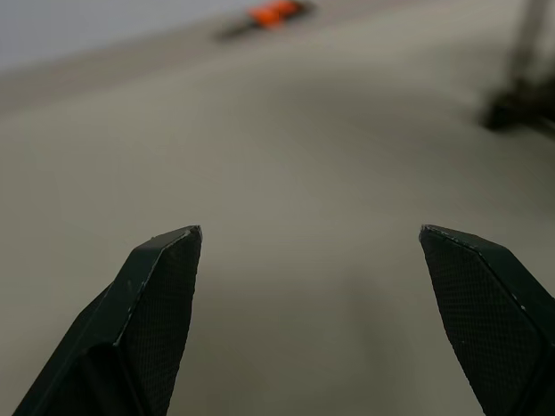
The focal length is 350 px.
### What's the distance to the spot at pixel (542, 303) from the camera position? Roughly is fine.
Around 6 centimetres.

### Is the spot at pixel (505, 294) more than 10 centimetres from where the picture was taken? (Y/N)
N

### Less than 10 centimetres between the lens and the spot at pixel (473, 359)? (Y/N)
Y

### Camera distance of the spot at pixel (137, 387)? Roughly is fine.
It's about 6 centimetres away.

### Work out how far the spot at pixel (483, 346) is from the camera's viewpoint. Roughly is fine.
Looks like 7 centimetres.

